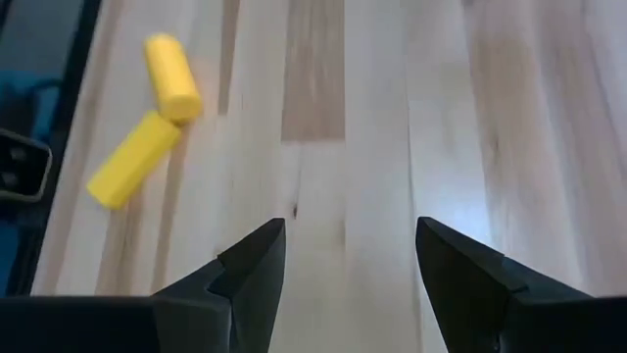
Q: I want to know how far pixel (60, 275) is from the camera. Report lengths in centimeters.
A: 22.9
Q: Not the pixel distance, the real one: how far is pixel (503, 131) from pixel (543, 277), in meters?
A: 0.163
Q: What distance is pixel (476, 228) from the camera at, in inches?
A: 7.5
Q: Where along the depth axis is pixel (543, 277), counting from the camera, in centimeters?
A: 6.6
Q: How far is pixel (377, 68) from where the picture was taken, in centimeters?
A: 23.1
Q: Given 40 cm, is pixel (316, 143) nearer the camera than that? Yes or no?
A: yes
